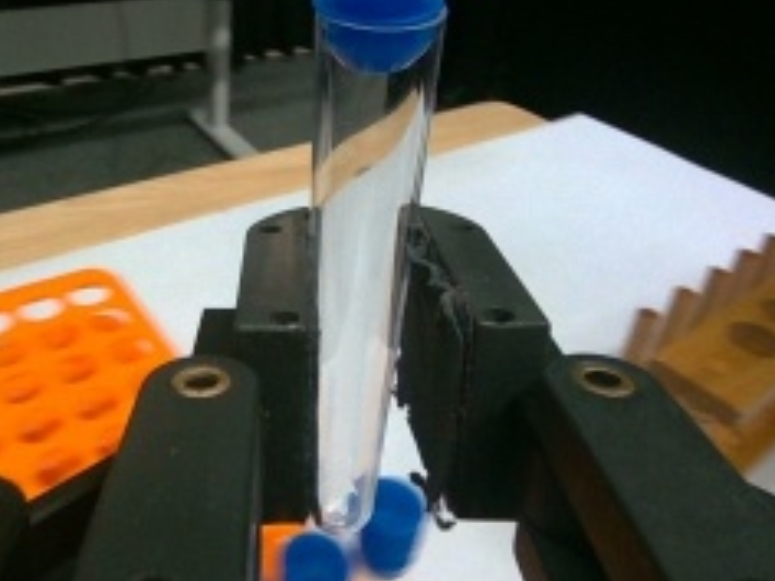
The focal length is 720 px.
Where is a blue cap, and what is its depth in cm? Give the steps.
Location: (392, 533)
Edge pixels: (377, 572), (408, 485)
Size in pixels = √((408 − 377)² + (572 − 485)²) = 92 px
True size ≈ 2.0 cm
Distance from the camera = focal length × true size ÷ size in pixels = 720 × 2.0 ÷ 92 = 15.7 cm
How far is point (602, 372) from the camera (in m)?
0.073
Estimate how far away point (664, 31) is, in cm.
108.3
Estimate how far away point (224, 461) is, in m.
0.060
